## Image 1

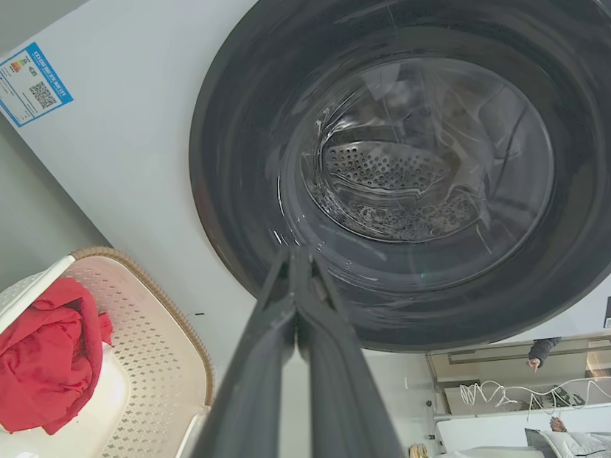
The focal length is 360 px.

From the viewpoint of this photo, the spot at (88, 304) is 40 cm away.
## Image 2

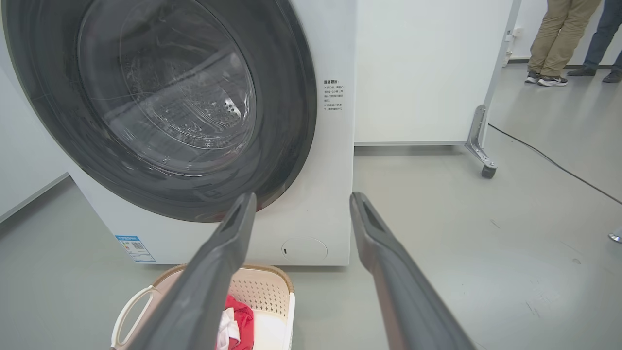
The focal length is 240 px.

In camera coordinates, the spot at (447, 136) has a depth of 101 cm.
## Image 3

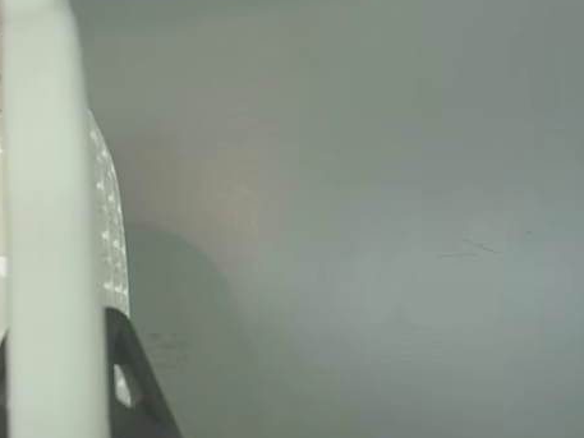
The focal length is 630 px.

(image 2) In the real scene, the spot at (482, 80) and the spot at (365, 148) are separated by 54 cm, point to point.
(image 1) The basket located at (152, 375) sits 52 cm from the camera.
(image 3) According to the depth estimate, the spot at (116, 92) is 24 cm from the camera.
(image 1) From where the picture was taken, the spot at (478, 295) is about 47 cm away.
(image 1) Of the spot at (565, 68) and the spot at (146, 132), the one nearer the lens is the spot at (565, 68).
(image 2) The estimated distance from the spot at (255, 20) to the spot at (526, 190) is 100 cm.
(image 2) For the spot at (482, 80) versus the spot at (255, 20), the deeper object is the spot at (482, 80).
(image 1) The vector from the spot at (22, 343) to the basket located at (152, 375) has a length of 22 cm.
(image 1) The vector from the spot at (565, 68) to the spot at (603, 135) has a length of 7 cm.
